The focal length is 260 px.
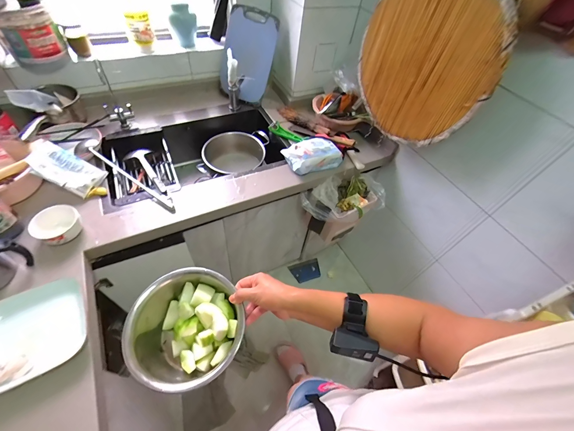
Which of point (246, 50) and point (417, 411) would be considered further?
point (246, 50)

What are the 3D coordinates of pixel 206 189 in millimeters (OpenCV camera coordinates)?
(-271, -88, 883)

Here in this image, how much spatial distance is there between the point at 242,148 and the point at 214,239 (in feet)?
1.416

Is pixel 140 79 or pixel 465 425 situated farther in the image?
pixel 140 79

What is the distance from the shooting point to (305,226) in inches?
51.52

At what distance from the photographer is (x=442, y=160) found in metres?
0.900

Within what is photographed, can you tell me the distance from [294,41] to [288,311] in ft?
3.336

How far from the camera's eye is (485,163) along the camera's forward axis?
86.1 cm

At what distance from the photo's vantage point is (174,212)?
0.796 meters

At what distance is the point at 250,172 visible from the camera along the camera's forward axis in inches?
36.95

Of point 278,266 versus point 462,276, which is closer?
point 462,276

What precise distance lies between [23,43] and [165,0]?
48.6 centimetres

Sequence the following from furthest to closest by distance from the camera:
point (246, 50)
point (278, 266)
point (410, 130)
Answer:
1. point (278, 266)
2. point (246, 50)
3. point (410, 130)

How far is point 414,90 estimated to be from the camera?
0.797 m

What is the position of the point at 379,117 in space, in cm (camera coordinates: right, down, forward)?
(33.9, -35.6, 96.0)

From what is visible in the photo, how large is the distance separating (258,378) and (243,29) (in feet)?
4.944

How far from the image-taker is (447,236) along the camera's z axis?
1.227m

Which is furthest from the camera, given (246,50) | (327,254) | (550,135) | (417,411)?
(327,254)

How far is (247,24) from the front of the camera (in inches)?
41.18

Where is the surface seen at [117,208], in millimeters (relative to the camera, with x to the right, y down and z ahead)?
(-506, -22, 785)

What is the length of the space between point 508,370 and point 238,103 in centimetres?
118.0

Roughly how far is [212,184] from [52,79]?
0.720m

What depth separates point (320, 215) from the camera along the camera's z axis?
0.974m
